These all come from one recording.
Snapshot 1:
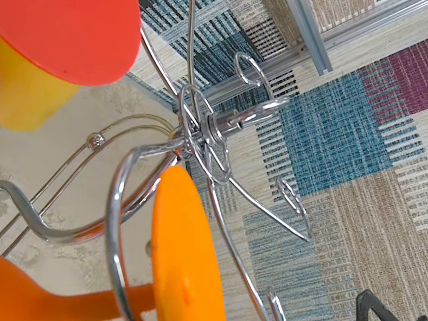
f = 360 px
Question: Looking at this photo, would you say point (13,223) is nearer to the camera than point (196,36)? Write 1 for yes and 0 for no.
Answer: 1

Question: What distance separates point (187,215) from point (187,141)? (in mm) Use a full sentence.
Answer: A straight line from point (187,215) to point (187,141) would be 67 mm long.

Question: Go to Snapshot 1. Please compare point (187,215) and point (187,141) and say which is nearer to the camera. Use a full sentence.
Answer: Looking at point (187,215) and point (187,141), what sits nearer the lens is point (187,215).

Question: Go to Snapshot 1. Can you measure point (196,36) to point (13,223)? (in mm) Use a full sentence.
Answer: From point (196,36) to point (13,223) it is 486 mm.

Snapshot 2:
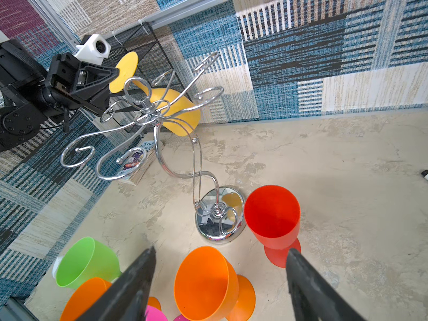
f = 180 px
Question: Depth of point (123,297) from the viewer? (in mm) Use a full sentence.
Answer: The distance from the camera to point (123,297) is 68 mm.

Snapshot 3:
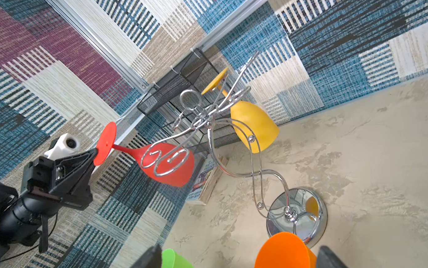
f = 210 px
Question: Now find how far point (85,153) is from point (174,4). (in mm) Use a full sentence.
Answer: Measured point to point, point (174,4) and point (85,153) are 486 mm apart.

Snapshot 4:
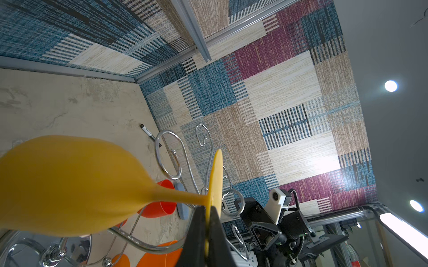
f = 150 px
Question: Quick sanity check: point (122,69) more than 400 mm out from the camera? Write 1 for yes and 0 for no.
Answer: 1

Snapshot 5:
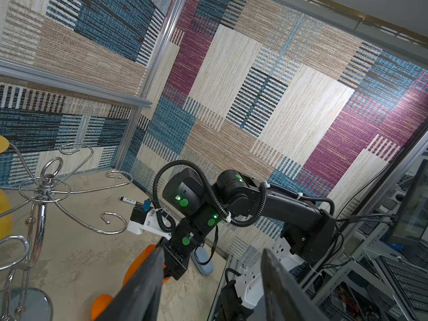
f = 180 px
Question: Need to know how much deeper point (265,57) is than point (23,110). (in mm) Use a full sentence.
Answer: Compared with point (23,110), point (265,57) is farther from the lens by 166 mm.

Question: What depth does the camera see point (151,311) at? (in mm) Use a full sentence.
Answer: The distance from the camera to point (151,311) is 63 mm.

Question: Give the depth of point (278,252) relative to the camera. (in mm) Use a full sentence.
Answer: From where the picture was taken, point (278,252) is about 471 mm away.

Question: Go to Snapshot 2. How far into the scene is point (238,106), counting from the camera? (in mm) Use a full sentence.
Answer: The depth of point (238,106) is 687 mm.

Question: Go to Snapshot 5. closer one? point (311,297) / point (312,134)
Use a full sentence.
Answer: Looking at point (311,297) and point (312,134), what sits nearer the lens is point (312,134).

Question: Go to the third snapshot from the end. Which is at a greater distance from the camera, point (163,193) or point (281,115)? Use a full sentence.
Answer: Between point (163,193) and point (281,115), the greater distance from the camera belongs to point (163,193).

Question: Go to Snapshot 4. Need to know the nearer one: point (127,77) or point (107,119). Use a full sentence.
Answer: Of point (127,77) and point (107,119), the one in front from the camera's view is point (107,119).

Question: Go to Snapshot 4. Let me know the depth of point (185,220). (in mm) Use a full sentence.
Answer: In camera coordinates, point (185,220) has a depth of 742 mm.

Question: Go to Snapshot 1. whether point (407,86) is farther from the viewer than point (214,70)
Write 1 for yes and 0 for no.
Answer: 0

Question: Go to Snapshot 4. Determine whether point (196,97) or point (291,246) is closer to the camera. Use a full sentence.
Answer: Comparing point (196,97) with point (291,246), the nearer to the camera is point (291,246).

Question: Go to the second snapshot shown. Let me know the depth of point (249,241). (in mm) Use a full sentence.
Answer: In camera coordinates, point (249,241) has a depth of 420 mm.

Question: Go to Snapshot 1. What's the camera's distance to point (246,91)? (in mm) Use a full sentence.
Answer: From where the picture was taken, point (246,91) is about 907 mm away.

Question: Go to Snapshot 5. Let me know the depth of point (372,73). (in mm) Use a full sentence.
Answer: By my estimate, point (372,73) is 597 mm from the camera.

